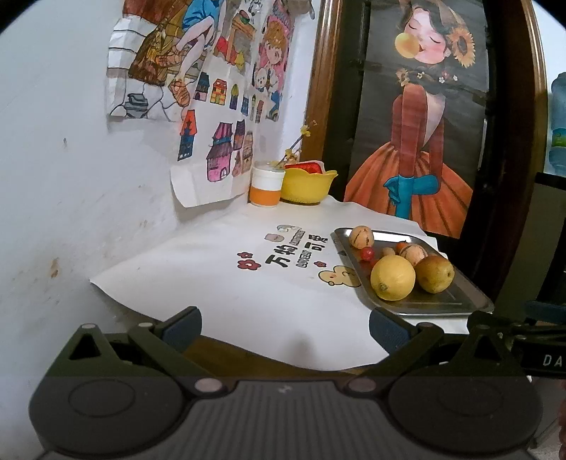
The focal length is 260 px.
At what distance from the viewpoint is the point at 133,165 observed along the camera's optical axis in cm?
26.7

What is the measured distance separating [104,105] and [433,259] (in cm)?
43.9

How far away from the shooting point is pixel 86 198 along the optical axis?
0.210 m

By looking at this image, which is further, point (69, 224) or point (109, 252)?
point (109, 252)

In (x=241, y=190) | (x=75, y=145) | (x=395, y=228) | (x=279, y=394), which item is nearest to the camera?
(x=279, y=394)

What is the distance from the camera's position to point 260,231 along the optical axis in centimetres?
47.3

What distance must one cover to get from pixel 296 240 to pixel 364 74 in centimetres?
87.4

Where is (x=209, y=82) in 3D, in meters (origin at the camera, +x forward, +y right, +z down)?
(0.350, -0.122, -0.263)

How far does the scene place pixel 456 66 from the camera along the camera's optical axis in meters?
0.773

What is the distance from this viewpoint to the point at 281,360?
190 millimetres

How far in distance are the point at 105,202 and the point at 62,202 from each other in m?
0.061

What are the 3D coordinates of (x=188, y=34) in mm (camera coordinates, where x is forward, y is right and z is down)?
(260, -135, -297)

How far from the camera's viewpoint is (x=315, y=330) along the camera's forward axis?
23.3 cm

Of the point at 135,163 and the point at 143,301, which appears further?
the point at 135,163

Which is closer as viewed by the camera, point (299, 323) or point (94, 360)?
point (94, 360)

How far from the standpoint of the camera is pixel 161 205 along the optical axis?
340 millimetres

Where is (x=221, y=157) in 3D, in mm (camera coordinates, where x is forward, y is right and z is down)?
(457, -118, -164)

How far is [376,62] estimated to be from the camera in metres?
0.855

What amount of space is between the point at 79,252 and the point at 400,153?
1104 millimetres

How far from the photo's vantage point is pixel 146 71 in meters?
0.227

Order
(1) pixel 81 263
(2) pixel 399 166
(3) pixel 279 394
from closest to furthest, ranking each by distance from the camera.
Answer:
(3) pixel 279 394
(1) pixel 81 263
(2) pixel 399 166

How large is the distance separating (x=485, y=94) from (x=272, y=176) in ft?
3.596

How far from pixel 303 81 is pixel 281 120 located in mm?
175
